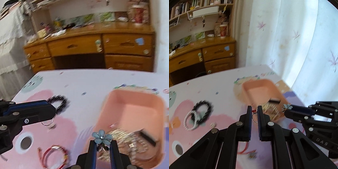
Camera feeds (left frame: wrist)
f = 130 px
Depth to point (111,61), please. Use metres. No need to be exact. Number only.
0.90
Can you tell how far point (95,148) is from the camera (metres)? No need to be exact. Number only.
0.10
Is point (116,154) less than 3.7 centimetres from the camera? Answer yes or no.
no
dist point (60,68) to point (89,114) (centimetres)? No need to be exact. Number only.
96
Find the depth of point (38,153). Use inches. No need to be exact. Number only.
10
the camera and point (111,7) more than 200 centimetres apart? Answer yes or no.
no
